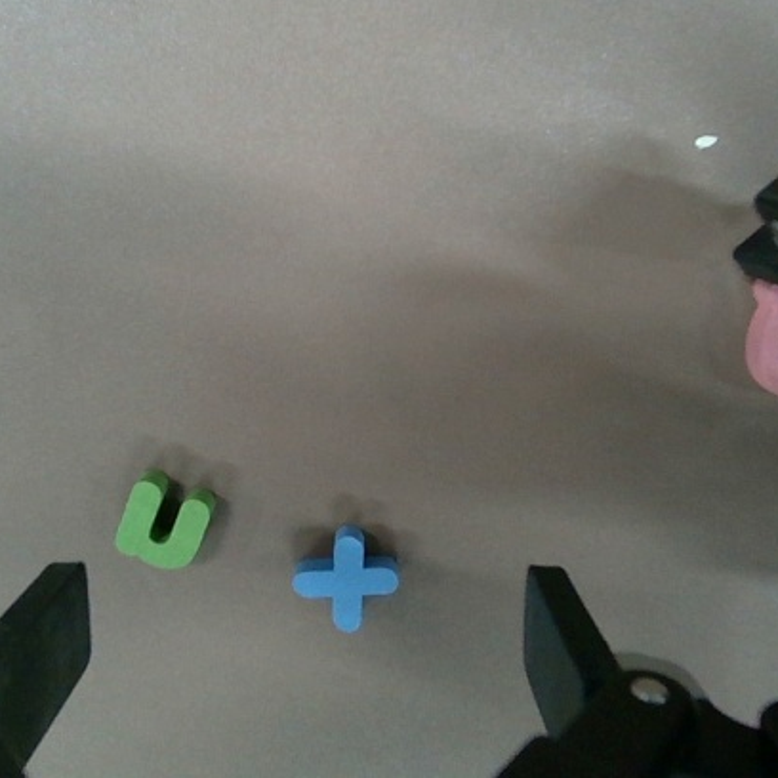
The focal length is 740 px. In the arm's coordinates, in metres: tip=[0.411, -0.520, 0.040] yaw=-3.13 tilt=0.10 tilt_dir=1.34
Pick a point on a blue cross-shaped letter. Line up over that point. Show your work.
Blue cross-shaped letter: at (348, 576)
Spot straight below the gripper: (321, 512)
Offset right in the picture ≈ 0.008 m
Offset up in the picture ≈ -0.016 m
Picture right, in the arm's axes = (cos(yaw), sin(yaw)) = (cos(-3.13), sin(-3.13)) = (-1.000, -0.012)
Picture up, in the arm's axes = (-sin(yaw), cos(yaw)) = (0.012, -1.000)
Move = offset right × picture right + offset up × picture up = 0.008 × (-1.000, -0.012) + (-0.016) × (0.012, -1.000) = (-0.008, 0.016) m
Target = tip + move = (0.411, -0.520) + (-0.008, 0.016) = (0.403, -0.504) m
Distance to move = √((-0.008)² + 0.016²) = 0.018 m
Lined up already (within 0.02 m)? 0.018 < 0.02, so yes
